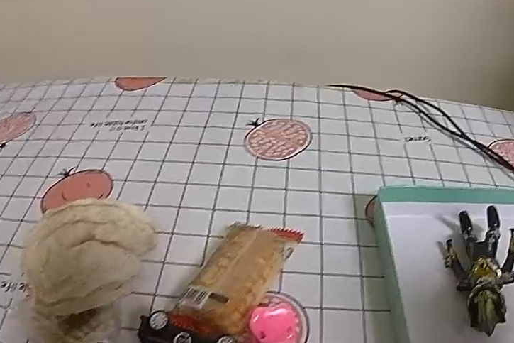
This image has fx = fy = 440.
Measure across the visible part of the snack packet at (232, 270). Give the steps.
Actual size ≈ 4.3 cm
Edges: (210, 256), (265, 291)
Apparent size = √((265 - 210)² + (291 - 256)²) = 65 px
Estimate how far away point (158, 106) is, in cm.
44.9
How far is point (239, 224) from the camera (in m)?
0.311
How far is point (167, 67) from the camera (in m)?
0.550
